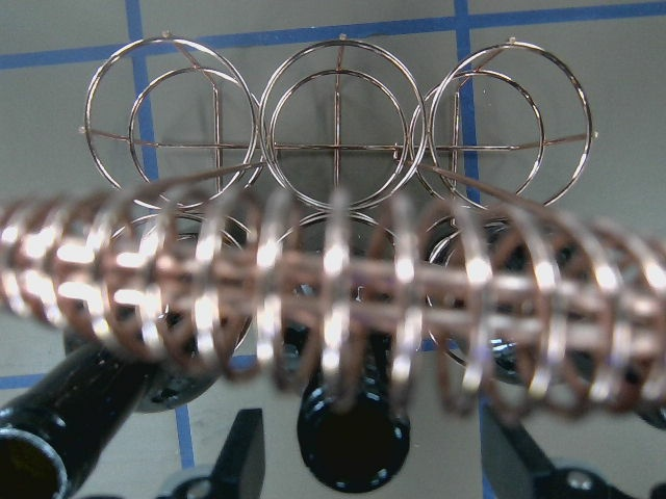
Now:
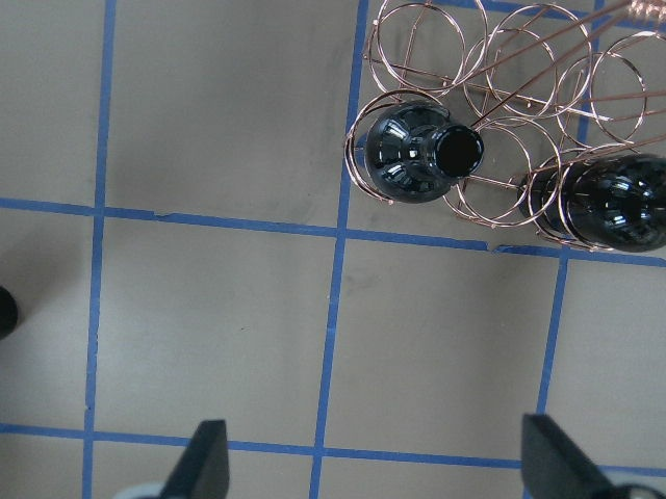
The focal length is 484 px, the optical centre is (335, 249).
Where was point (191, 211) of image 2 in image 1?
out of view
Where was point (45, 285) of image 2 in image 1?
out of view
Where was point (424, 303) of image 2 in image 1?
hidden
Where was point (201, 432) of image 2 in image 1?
on the gripper
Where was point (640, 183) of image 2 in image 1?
hidden
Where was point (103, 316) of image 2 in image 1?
out of view
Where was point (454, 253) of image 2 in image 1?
hidden
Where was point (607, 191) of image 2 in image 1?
hidden
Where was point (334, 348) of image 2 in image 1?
out of view
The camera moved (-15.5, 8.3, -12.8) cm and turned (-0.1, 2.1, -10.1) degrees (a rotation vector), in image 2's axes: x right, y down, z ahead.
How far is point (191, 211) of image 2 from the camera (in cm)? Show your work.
Match in image 1: out of view, so can't triangulate
Depth ≈ 48.7 cm
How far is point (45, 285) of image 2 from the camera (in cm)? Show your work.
Match in image 1: out of view, so can't triangulate
Depth ≈ 49.1 cm
